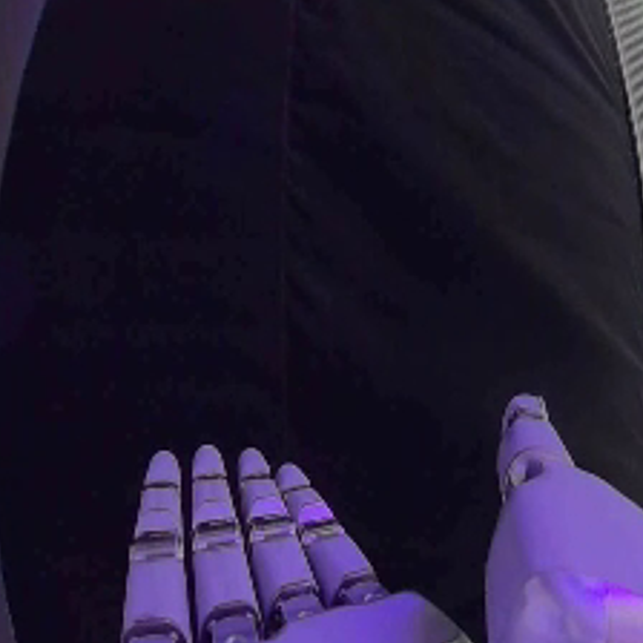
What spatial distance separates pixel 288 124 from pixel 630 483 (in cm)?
113.6

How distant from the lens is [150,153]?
57.0 centimetres

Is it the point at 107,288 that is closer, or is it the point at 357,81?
the point at 107,288

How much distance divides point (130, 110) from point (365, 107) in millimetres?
417

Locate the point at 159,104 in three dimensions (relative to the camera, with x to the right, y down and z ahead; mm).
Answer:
(-269, -282, 584)

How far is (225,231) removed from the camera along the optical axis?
0.590m

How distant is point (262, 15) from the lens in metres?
0.670

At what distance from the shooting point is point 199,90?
0.610 meters

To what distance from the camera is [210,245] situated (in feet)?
1.903

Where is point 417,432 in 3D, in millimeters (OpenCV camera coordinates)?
(164, 152, 641)

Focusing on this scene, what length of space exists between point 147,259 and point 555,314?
2.748ft

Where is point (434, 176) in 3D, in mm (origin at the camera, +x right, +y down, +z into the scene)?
(219, -236, 738)

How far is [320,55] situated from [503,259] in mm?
502

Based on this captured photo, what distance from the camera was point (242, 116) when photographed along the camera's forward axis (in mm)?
627

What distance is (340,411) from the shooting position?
0.604 metres

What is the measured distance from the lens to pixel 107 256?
527 mm

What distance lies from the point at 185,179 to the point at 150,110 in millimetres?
118

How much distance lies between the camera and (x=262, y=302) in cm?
59.3

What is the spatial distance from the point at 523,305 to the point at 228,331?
610 mm
